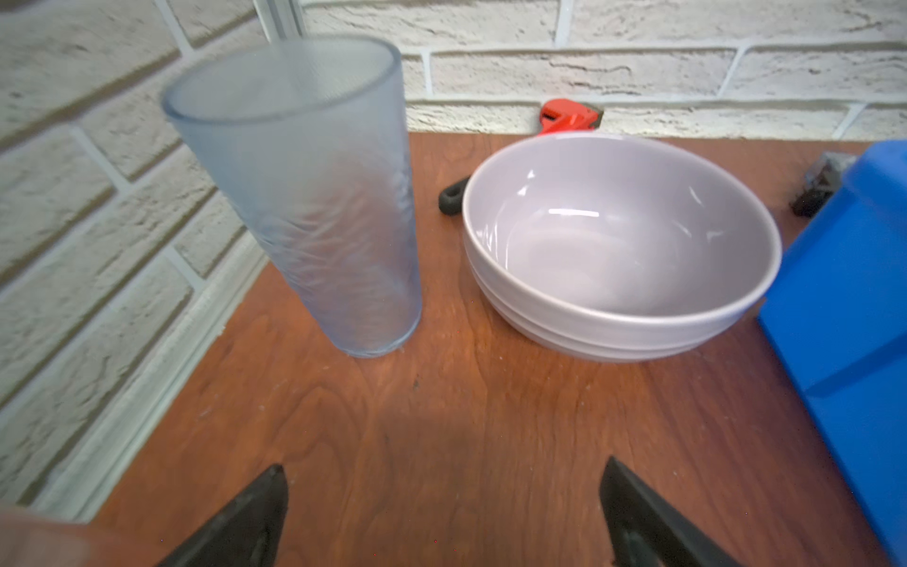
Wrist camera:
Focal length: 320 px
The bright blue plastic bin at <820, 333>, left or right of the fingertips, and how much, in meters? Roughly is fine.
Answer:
0.19 right
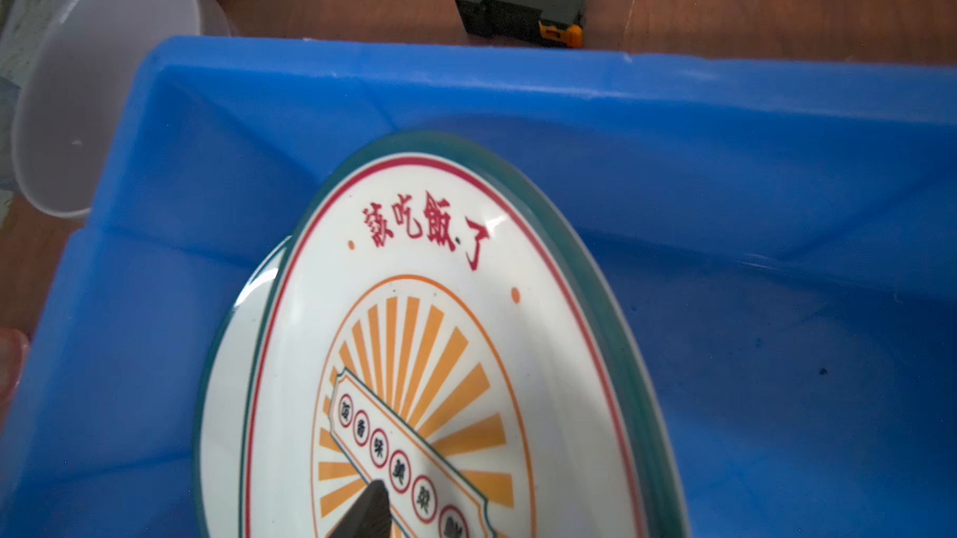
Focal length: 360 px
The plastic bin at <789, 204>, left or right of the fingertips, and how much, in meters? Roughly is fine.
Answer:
0.09 right
